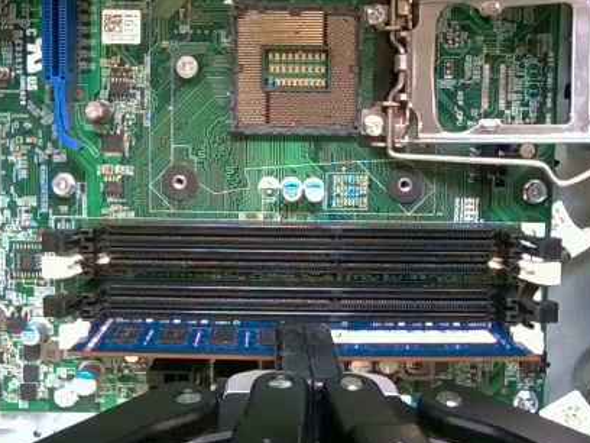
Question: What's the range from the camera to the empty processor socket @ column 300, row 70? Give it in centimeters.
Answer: 18.8 cm

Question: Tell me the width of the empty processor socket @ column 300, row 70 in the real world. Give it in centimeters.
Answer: 4.0 cm

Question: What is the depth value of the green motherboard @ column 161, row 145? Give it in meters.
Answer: 0.190 m

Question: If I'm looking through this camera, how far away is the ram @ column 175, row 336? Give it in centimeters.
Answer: 17.4 cm

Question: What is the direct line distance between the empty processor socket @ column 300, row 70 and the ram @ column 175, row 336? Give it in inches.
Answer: 3.7 in

